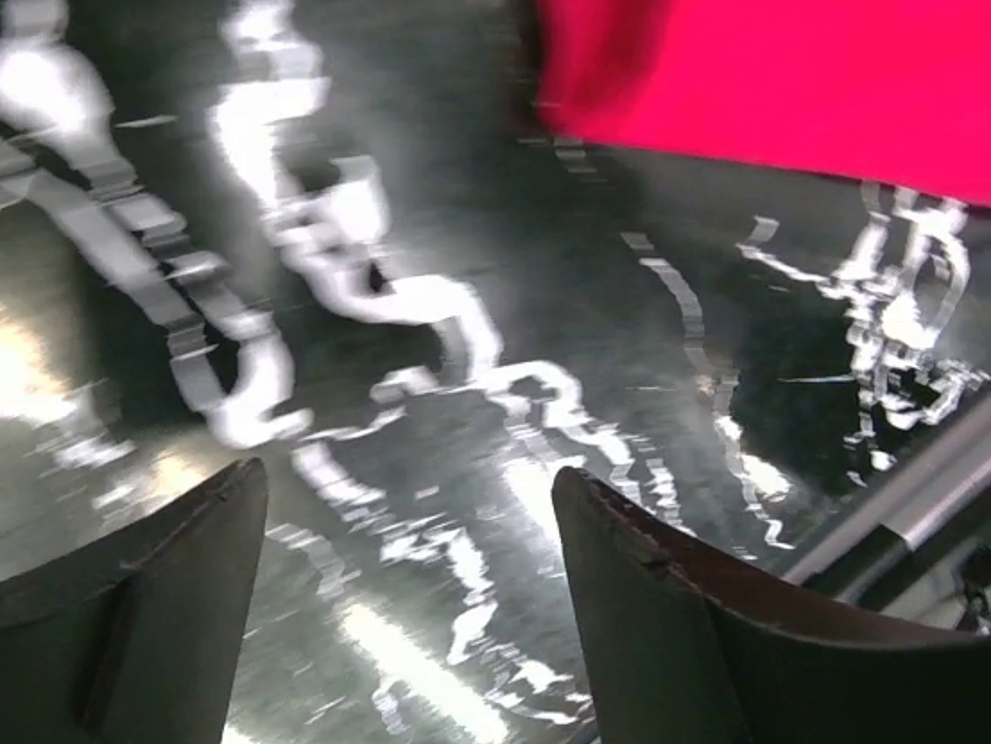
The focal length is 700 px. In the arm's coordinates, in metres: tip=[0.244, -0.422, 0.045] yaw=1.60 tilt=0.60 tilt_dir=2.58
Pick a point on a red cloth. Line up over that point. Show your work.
Red cloth: at (834, 61)
Where the gripper would land: (370, 423)
Gap right in the picture ≈ 0.088 m
Gap up in the picture ≈ 0.083 m
Picture right, in the arm's axes = (cos(yaw), sin(yaw)) = (cos(1.60), sin(1.60)) = (-0.029, 1.000)
Picture up, in the arm's axes = (-sin(yaw), cos(yaw)) = (-1.000, -0.029)
Move = gap right × picture right + gap up × picture up = 0.088 × (-0.029, 1.000) + 0.083 × (-1.000, -0.029) = (-0.086, 0.086) m
Target = tip + move = (0.244, -0.422) + (-0.086, 0.086) = (0.158, -0.336) m
Length of the move = √((-0.086)² + 0.086²) = 0.122 m
Lined up to begin with (within 0.02 m)? 0.122 ≥ 0.02, so no
